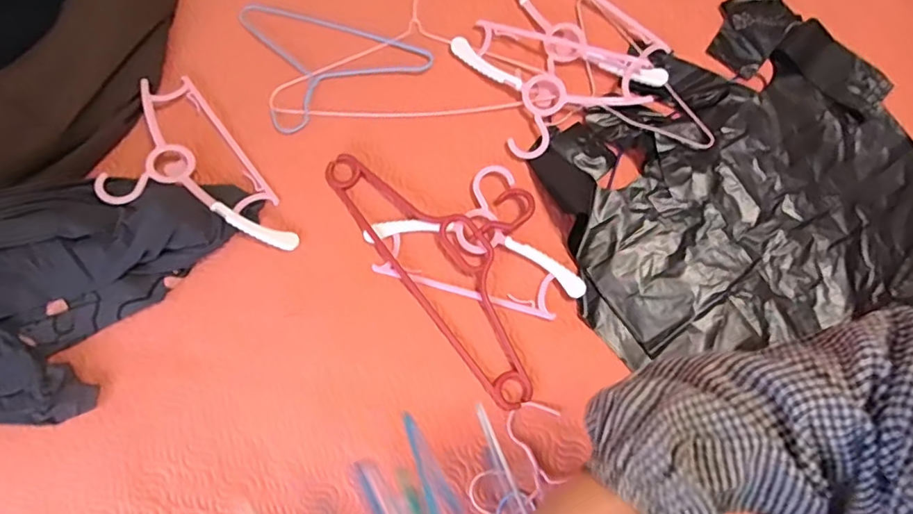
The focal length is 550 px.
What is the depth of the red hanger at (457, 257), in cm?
69.7
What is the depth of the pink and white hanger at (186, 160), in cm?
69.6
